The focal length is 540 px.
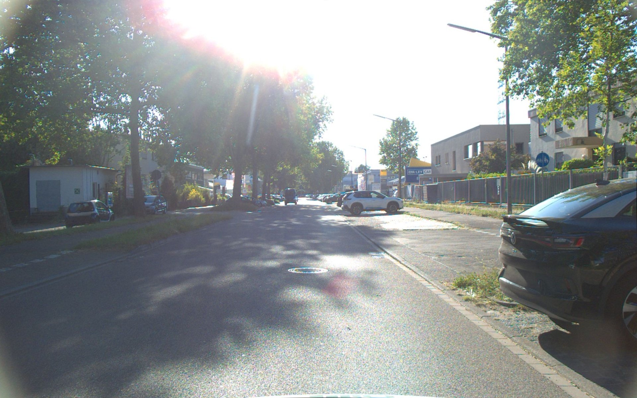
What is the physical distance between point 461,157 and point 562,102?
1413 inches

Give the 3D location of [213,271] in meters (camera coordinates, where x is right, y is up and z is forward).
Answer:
(-2.31, -1.52, 11.21)

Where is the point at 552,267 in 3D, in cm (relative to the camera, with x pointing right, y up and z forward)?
(231, -69, 540)

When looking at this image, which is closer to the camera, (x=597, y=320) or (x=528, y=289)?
(x=597, y=320)

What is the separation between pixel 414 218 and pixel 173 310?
23199 millimetres

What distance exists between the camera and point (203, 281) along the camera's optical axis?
9.94 metres

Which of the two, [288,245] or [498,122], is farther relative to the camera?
[498,122]

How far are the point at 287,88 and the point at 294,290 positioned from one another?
48059mm

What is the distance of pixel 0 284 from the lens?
1035 centimetres

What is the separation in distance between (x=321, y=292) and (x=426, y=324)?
2.53 meters

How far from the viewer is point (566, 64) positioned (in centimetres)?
888

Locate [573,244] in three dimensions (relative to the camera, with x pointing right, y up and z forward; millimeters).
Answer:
(2450, -457, 5251)

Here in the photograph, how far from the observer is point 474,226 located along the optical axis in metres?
22.6

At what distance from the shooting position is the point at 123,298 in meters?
8.61

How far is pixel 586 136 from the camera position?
1277 inches

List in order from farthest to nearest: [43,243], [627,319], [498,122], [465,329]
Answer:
[498,122]
[43,243]
[465,329]
[627,319]

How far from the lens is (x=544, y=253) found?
18.4 ft

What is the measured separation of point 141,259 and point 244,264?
3824 mm

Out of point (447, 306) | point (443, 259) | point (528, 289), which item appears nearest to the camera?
point (528, 289)

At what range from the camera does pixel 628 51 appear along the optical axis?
29.0ft

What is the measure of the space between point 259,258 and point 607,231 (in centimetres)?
942

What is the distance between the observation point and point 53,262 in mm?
13336

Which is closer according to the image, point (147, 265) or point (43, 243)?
point (147, 265)
